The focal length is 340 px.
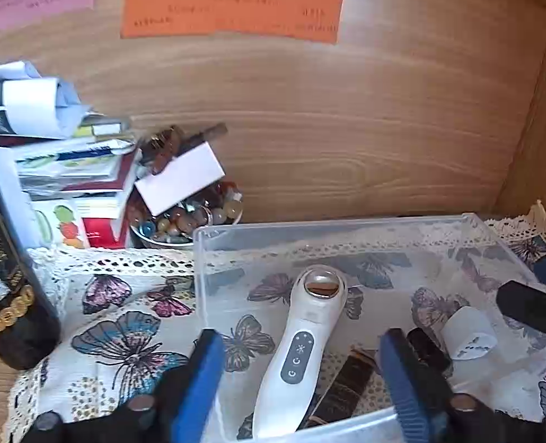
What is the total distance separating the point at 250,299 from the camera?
0.922 feet

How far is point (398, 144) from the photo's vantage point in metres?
0.38

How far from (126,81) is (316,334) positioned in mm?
281

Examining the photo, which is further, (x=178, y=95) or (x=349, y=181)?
(x=349, y=181)

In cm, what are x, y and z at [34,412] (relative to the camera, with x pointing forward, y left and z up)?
(16.8, 17.4, -12.7)

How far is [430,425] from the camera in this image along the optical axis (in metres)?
0.06

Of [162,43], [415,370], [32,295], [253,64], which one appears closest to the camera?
[415,370]

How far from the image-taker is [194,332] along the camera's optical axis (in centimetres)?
24.6

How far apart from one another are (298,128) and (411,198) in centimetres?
18.8

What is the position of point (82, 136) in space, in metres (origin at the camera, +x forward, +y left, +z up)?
(0.242, 0.156, 0.072)

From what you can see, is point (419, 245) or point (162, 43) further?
point (419, 245)

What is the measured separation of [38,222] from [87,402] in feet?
0.44

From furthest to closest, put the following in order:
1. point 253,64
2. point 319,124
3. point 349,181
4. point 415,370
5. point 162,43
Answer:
point 349,181 → point 319,124 → point 253,64 → point 162,43 → point 415,370

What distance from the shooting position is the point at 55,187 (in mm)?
208

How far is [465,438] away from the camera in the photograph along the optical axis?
0.168 ft

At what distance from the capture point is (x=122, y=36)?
10.32 inches

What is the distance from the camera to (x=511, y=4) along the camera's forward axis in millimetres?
285

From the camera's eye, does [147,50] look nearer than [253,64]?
Yes

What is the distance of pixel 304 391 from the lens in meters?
0.19

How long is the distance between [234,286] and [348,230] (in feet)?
0.35

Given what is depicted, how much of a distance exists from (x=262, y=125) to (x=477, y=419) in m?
0.33

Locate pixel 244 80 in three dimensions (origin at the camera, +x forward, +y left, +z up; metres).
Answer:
(0.314, 0.030, 0.139)

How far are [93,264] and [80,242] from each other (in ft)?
0.07
